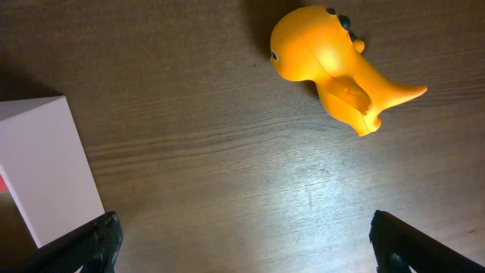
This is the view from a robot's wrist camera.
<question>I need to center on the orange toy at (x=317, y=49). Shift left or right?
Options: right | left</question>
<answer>right</answer>
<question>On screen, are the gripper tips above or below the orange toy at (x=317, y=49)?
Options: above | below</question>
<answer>below</answer>
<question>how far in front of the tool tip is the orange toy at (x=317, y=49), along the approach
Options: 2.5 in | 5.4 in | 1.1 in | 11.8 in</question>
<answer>5.4 in</answer>
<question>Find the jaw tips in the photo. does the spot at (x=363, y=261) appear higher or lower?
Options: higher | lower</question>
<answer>lower</answer>
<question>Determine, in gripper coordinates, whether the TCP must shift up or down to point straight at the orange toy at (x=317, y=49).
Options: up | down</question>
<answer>up</answer>
